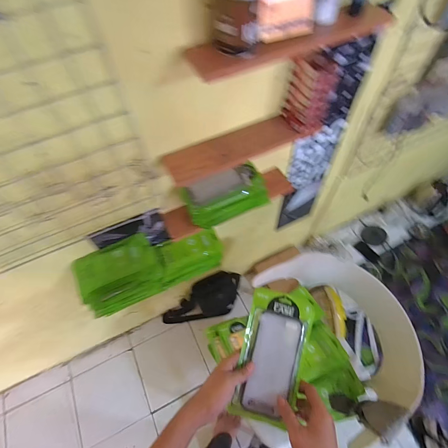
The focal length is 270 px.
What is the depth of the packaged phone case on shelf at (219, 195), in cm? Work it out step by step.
Endpoints: (188, 211), (263, 179)
Physical size ≈ 21.8 cm
Apparent size = √((263 - 188)² + (211 - 179)²) = 82 px
Distance from the camera = focal length · physical size / apparent size = 270 · 21.8 / 82 = 71.8 cm
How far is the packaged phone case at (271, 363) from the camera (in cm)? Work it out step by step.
Endpoints: (298, 287), (266, 419)
Physical size ≈ 23.5 cm
Apparent size = √((298 - 266)² + (419 - 287)²) = 136 px
Distance from the camera = focal length · physical size / apparent size = 270 · 23.5 / 136 = 46.7 cm
